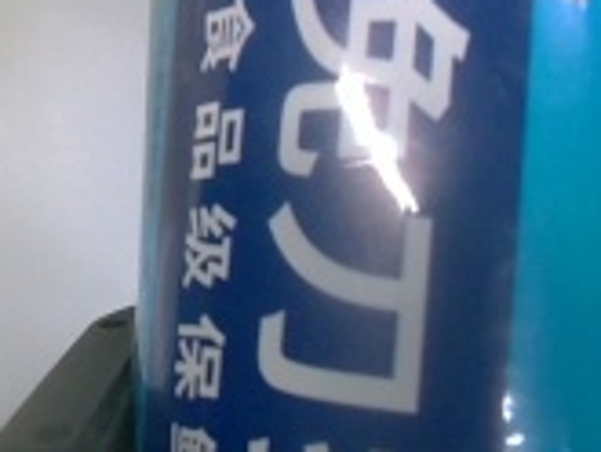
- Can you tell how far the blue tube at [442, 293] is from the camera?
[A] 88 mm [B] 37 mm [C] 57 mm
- C
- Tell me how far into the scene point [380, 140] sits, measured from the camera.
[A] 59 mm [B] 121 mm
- A
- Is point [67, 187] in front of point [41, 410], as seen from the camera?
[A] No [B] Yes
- A
